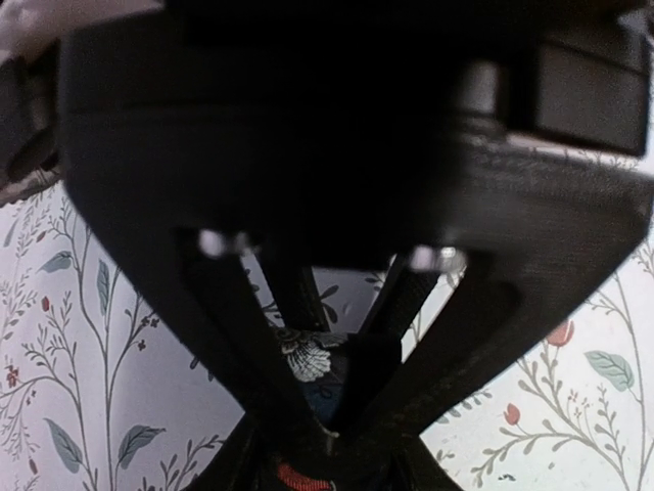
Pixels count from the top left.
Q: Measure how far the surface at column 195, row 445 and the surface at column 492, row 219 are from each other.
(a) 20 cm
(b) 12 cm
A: (b)
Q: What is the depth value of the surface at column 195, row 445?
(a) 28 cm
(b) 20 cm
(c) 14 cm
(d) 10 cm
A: (d)
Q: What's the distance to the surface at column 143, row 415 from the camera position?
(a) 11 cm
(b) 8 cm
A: (a)
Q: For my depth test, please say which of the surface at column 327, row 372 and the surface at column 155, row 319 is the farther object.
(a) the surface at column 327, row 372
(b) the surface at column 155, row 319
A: (b)
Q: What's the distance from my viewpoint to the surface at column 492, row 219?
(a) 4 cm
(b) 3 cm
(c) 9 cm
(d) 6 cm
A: (b)
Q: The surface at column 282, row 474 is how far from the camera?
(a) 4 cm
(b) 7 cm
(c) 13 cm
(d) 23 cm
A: (b)
